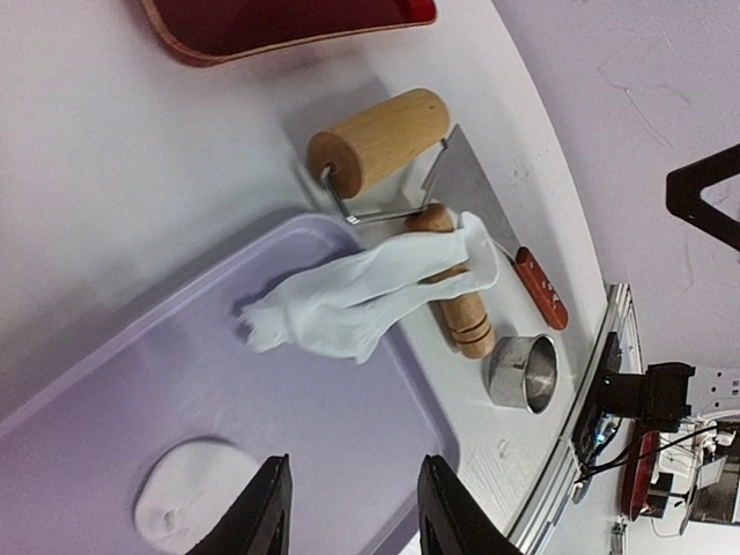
If the box drawn around the wooden roller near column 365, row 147 is expanded until it covers the round white dumpling wrapper too, which vertical edge of the box stays where it was, the left or right one?
right
If a scanner read this picture from top to bottom, which of the round white dumpling wrapper or the metal scraper would get scanned first?
the metal scraper
Should the operator aim the camera further left or right to push the round white dumpling wrapper out of the frame sooner?
right
Suppose a leash fixed at the camera lets a toy go as far as the metal scraper at most. Could the toy get to the round white dumpling wrapper?
yes
Suppose the image is a map with north at the bottom. Is the round white dumpling wrapper north of the wooden roller?
yes
